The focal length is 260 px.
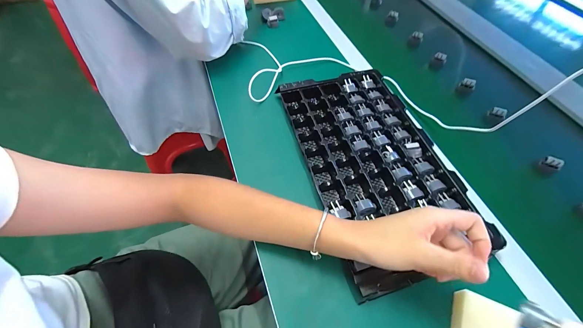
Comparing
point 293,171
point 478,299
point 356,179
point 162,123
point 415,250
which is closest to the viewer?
point 415,250

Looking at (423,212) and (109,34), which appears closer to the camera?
(423,212)

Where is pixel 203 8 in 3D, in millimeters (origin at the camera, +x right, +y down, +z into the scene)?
(-154, -271, 454)

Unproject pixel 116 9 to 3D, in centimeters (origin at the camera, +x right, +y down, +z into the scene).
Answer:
(-33.6, -29.6, 49.8)

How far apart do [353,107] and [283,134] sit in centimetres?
34.4

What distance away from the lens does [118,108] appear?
0.646 metres

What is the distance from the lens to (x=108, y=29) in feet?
1.744

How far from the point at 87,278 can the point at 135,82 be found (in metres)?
0.434

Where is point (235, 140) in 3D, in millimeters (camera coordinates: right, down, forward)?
(-166, -70, 769)

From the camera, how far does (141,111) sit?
25.91 inches

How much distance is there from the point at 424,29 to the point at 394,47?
262 millimetres

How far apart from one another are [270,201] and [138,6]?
44.8 cm

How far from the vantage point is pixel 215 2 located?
46.3 centimetres

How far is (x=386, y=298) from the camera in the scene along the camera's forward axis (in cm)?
31.5

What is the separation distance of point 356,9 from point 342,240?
1.639 m

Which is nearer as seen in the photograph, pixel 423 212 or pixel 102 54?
pixel 423 212

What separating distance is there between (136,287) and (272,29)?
596mm

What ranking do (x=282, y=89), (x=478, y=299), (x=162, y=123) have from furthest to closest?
(x=162, y=123) → (x=282, y=89) → (x=478, y=299)

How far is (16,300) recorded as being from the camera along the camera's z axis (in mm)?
209

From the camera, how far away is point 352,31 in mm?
1638

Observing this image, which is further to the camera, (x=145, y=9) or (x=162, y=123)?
(x=162, y=123)

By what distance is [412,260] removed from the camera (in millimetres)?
238

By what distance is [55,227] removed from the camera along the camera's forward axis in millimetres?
256
